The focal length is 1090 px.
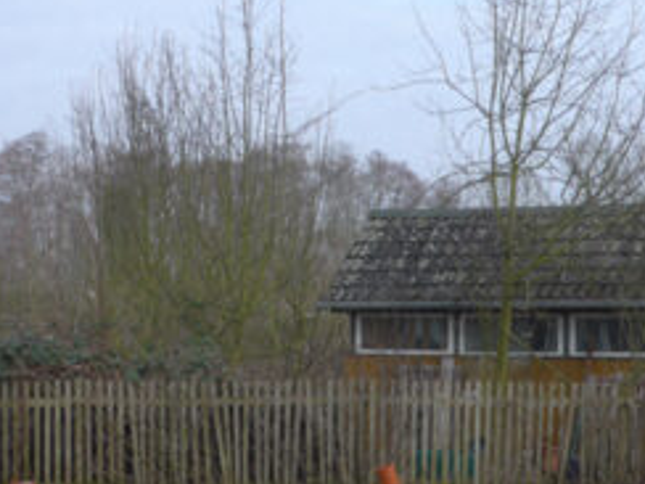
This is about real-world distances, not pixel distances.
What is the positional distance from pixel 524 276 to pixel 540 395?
2.54 m

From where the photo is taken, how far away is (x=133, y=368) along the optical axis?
1370 centimetres

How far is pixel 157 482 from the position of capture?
1265 centimetres

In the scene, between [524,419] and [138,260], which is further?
[138,260]

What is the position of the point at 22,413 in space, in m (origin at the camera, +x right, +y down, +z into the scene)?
(-3.64, 2.09, 13.20)

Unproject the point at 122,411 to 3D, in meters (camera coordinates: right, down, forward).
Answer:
(-2.39, 2.03, 13.03)

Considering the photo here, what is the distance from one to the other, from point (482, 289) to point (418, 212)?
3.99m

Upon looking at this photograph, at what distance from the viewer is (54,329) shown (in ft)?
53.7

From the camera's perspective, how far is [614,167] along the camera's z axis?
1423 centimetres

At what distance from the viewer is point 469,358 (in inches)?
718

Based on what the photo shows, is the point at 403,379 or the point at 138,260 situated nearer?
the point at 403,379

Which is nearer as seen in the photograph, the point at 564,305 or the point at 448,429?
the point at 448,429

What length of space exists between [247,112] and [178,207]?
1.99 meters

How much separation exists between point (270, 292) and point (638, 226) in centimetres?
628

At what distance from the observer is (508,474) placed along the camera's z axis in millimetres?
12441

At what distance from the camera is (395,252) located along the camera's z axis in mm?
20102

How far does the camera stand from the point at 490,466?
1253 cm

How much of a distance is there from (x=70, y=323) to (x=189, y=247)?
310cm

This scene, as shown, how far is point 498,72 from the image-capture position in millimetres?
13906

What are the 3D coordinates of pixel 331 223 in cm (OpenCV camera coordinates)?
(20, -37, 2350)

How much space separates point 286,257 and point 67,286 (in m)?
8.49
